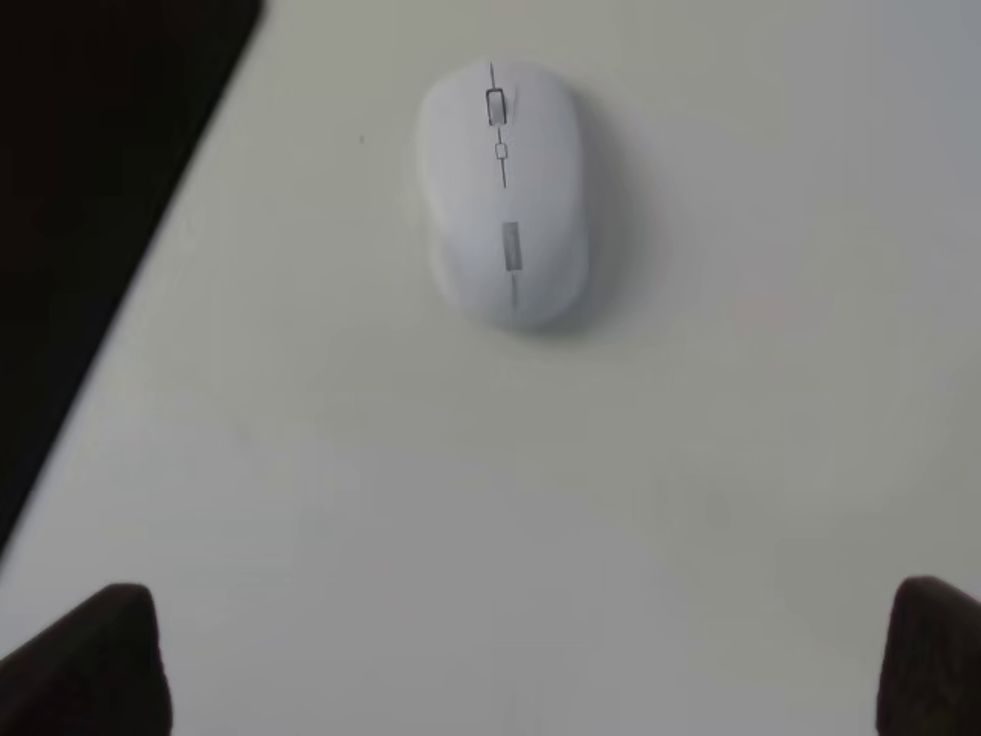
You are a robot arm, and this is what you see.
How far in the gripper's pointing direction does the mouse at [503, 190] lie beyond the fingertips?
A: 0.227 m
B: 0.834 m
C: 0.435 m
A
